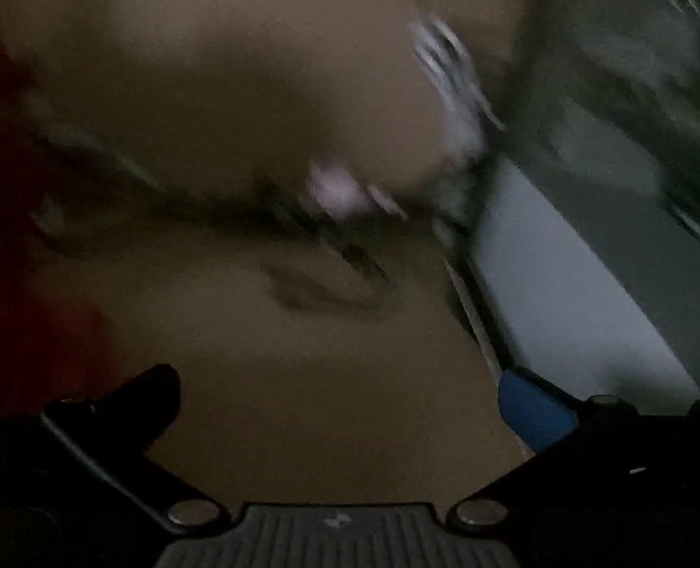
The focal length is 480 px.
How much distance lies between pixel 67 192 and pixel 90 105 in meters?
0.069

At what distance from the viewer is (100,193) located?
0.336 meters

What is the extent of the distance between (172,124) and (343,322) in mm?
194

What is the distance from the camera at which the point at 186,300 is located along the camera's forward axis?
1.046 feet

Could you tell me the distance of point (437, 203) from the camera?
15.05 inches

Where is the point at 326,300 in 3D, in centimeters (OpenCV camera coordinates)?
(-1.7, 1.1, 34.5)

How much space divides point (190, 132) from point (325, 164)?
10.6 centimetres

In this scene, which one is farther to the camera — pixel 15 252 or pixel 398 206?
pixel 398 206

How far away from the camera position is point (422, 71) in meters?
0.332

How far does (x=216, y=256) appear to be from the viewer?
354mm

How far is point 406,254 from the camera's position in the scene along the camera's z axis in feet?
1.295

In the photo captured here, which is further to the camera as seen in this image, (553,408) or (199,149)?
(199,149)

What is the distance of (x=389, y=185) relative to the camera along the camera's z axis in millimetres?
378

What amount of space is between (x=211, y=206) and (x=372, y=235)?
0.425 ft

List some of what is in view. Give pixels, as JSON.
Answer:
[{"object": "white cable", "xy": [436, 33]}]

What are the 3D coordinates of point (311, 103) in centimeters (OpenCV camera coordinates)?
(-2.8, -13.2, 34.0)

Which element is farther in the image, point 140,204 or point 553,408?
point 140,204

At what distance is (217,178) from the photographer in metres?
0.359
